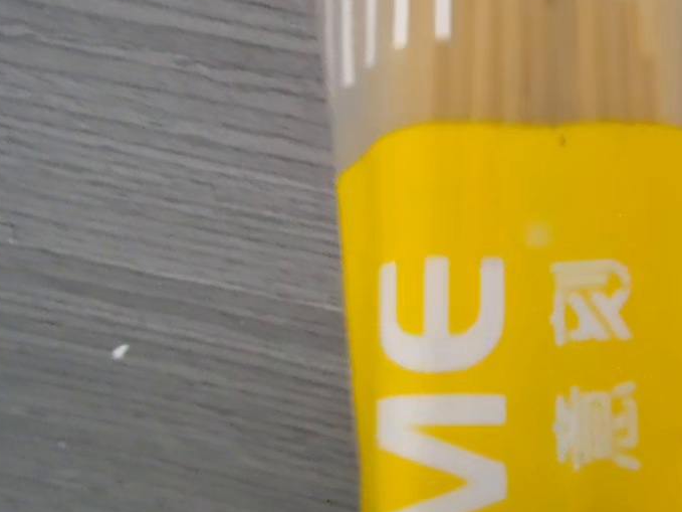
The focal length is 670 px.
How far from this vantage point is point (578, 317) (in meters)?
0.07

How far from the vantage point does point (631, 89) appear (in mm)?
77

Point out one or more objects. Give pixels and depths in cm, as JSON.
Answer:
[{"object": "yellow pasta package", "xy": [537, 384], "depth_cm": 7.1}]

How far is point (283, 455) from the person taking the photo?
0.13 meters

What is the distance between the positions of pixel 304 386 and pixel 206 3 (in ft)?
0.24

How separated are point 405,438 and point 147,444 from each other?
7.1 cm

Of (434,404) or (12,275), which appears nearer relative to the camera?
(434,404)

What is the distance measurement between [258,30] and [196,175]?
29 millimetres

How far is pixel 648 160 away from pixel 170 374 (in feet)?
0.30

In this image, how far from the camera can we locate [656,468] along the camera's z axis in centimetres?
6.8

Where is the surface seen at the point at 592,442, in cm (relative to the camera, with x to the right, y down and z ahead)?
(2.8, 1.9, 6.9)

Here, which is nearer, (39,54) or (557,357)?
(557,357)

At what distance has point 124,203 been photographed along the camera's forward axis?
0.14 meters

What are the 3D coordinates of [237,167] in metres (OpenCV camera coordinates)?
(-0.017, -0.015, 0.139)

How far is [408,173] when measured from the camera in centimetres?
8.2

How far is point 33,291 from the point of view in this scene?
142 millimetres

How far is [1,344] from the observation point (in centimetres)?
14.1

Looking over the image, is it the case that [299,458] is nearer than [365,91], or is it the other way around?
[365,91]
